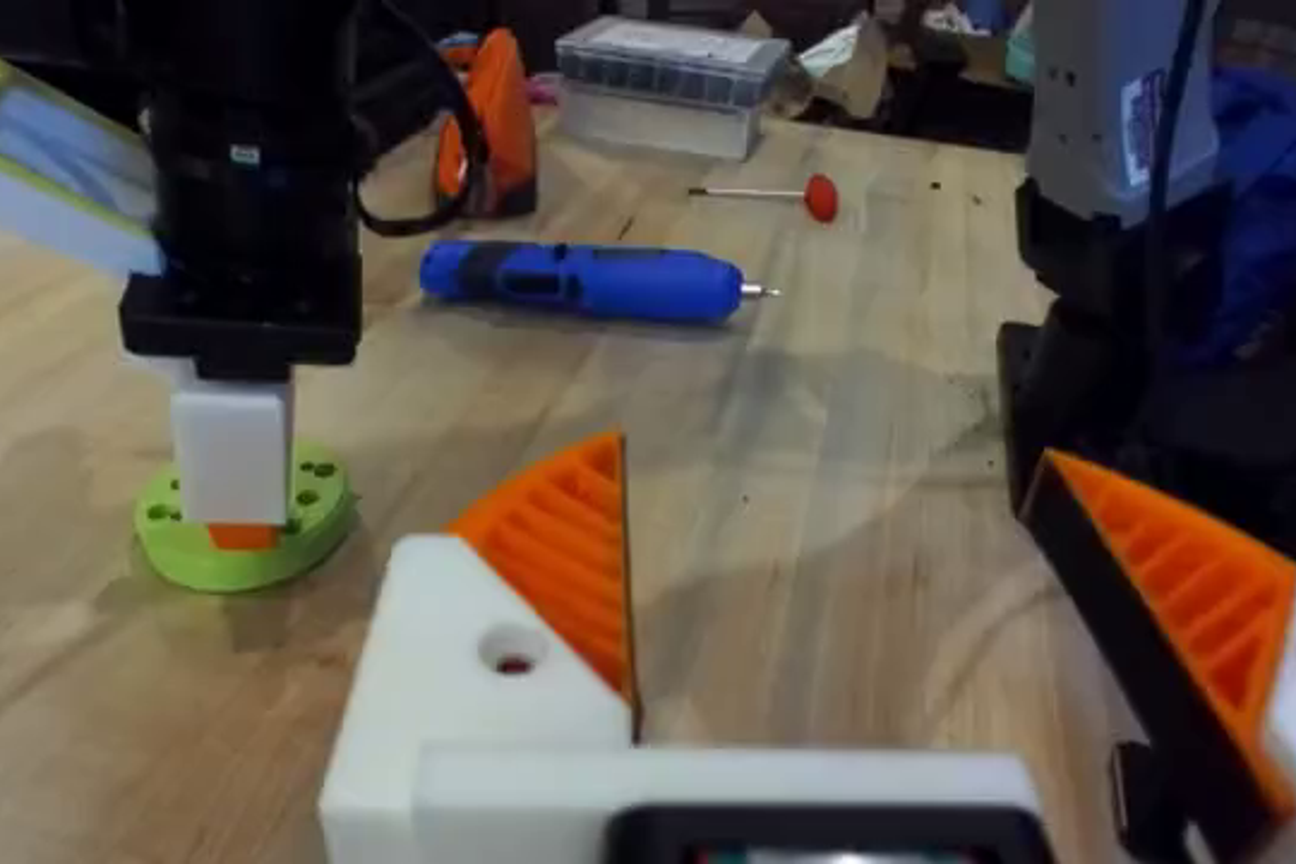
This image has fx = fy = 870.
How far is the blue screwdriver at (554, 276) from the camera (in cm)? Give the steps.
Physical span ≈ 24.1 cm
Endpoints: (421, 266), (777, 294)
Span in pixels = √((777 - 421)² + (294 - 266)²) = 357 px
Depth = focal length · physical span / span in pixels = 870 · 24.1 / 357 = 58.7 cm
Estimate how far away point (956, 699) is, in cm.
34.3
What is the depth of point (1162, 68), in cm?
35.3
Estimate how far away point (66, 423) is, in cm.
45.0
